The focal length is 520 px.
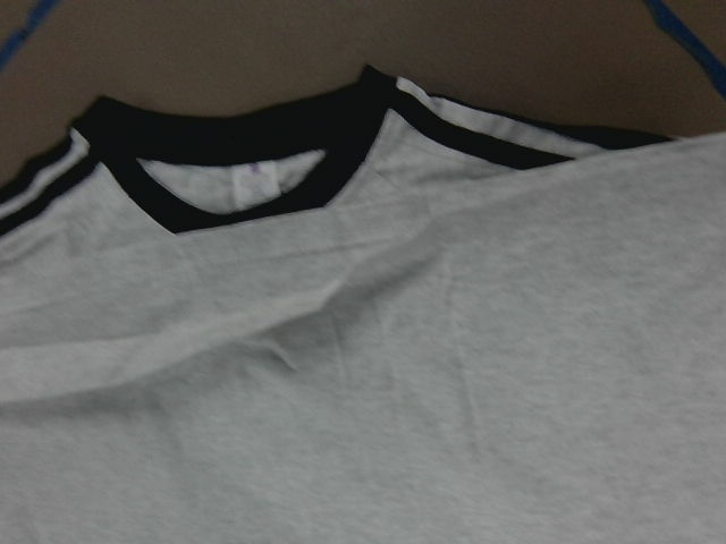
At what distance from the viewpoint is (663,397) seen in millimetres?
269

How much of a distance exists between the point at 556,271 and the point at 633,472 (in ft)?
0.366

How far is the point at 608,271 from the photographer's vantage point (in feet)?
0.889

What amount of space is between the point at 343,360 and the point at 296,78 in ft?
0.532

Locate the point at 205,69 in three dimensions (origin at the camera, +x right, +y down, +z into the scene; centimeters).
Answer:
(-9.3, -11.7, 30.6)

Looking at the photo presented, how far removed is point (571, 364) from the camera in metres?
0.275

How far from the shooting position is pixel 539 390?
0.278 m

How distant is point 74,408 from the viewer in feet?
1.071

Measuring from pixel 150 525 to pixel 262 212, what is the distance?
0.202m

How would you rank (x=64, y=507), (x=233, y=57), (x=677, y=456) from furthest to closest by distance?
(x=64, y=507)
(x=233, y=57)
(x=677, y=456)

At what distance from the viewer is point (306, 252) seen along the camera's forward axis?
0.979 ft

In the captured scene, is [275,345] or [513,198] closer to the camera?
[513,198]

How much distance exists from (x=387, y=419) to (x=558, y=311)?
110 millimetres

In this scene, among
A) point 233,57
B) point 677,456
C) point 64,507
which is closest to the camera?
point 677,456

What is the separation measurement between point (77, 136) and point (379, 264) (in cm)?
20.1

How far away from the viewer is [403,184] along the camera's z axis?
289 millimetres

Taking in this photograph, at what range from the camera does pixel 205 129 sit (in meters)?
0.307

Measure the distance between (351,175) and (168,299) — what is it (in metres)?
0.132

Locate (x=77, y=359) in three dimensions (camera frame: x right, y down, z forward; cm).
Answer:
(-17.8, 5.6, 32.5)

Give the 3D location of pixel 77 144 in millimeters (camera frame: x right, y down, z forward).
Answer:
(-174, -77, 319)

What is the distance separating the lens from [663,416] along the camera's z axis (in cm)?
26.9
